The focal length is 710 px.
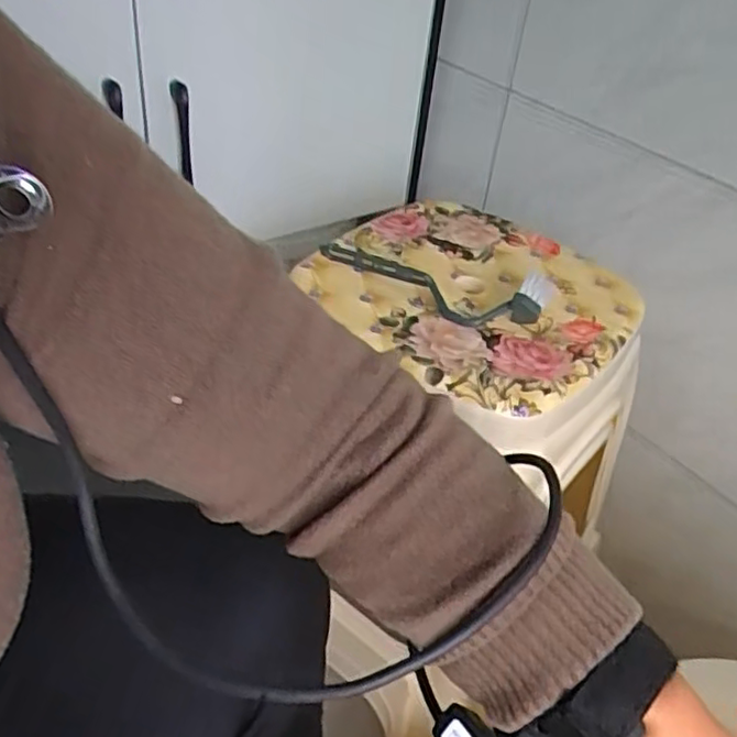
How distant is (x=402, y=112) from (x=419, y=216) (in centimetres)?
29.9

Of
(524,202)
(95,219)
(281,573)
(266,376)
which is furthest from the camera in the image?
(524,202)

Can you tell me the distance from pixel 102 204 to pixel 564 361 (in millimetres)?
425

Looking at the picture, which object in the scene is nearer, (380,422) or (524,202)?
(380,422)

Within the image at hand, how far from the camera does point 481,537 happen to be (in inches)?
10.79

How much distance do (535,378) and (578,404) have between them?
0.045 m

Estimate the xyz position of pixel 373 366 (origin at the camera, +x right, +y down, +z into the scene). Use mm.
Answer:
(2, -1, 299)

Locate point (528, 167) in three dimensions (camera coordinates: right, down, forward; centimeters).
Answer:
(20.6, -25.8, 90.8)

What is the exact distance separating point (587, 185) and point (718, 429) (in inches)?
12.43

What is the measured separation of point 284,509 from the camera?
0.978 feet

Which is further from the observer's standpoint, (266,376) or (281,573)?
(281,573)

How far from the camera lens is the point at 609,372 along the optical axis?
598 mm

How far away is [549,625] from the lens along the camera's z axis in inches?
10.29

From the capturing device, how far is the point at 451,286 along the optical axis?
64.4cm

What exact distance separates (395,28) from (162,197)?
748 millimetres

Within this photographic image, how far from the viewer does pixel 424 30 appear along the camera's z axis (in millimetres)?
934

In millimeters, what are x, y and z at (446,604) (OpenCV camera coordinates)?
(30, 91, 273)

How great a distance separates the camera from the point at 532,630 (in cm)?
26.2

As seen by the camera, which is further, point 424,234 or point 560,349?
point 424,234

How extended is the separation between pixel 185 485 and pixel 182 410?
0.132ft

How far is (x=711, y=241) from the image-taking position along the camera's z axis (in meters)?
0.721

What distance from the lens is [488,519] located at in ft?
0.913

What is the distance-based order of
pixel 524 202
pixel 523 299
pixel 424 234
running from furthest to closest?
pixel 524 202 > pixel 424 234 > pixel 523 299
